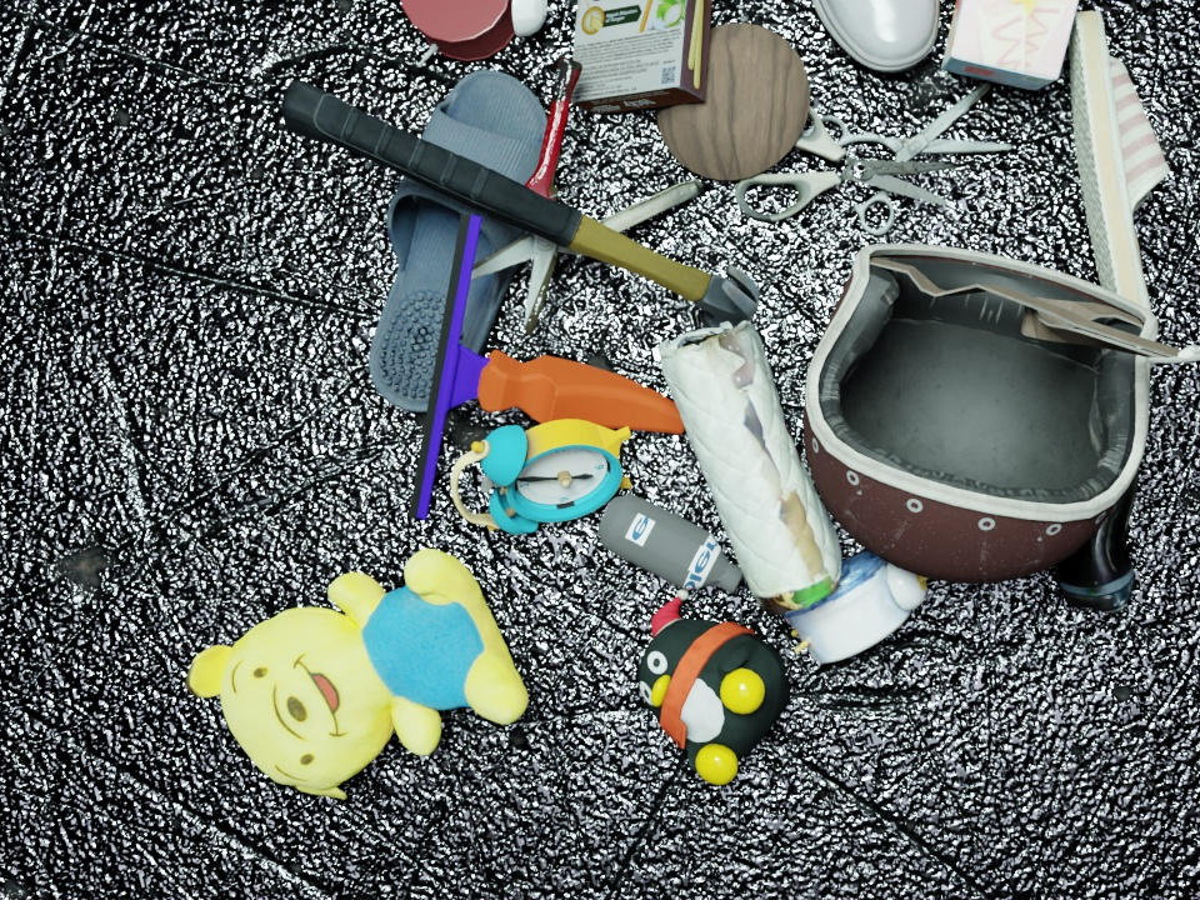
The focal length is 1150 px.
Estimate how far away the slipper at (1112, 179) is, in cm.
81.5
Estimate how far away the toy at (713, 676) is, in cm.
82.4
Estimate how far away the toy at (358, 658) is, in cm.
83.5
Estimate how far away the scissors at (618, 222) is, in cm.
83.5
